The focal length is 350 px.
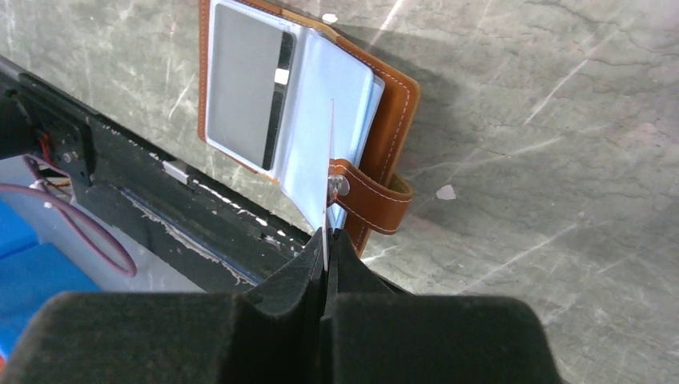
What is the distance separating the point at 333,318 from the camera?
32 millimetres

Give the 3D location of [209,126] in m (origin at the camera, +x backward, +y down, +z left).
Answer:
(-0.232, -0.043, 0.091)

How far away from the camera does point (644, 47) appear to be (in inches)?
4.80

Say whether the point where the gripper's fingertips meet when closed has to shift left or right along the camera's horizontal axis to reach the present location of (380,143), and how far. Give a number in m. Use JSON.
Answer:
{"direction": "right", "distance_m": 0.020}

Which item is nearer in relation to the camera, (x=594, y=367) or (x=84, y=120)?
(x=594, y=367)

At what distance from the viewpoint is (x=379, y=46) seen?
167 millimetres

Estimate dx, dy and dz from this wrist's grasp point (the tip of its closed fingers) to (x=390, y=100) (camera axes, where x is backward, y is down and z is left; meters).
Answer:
(0.015, -0.053, -0.023)

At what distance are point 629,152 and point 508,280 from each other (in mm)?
82

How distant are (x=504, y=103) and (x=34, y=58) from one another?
1.382 feet

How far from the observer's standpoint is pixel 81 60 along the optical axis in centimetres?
29.5

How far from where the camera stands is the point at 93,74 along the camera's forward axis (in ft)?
0.964

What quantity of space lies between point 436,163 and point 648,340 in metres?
0.126

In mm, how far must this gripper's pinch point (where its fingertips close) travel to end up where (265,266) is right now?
145

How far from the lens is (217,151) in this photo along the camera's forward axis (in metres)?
0.254

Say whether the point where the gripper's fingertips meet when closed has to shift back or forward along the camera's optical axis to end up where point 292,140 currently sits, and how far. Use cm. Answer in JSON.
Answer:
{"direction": "forward", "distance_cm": 5.0}

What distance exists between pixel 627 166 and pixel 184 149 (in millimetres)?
275

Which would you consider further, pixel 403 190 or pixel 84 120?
pixel 84 120

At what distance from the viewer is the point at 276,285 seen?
83 millimetres

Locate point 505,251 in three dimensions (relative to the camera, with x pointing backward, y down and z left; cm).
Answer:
(-17.5, 3.1, -8.1)

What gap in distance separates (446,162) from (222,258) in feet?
0.699

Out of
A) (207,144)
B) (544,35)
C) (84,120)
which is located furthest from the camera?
(84,120)

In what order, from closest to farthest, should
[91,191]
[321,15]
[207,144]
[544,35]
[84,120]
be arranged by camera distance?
1. [544,35]
2. [321,15]
3. [207,144]
4. [84,120]
5. [91,191]

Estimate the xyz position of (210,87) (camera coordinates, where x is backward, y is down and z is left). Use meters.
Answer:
(-0.218, -0.065, 0.085)

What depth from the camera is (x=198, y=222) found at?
0.981 ft

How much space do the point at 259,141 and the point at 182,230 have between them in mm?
154

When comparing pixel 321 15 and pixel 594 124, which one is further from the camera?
pixel 321 15

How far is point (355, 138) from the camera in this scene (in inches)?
5.66
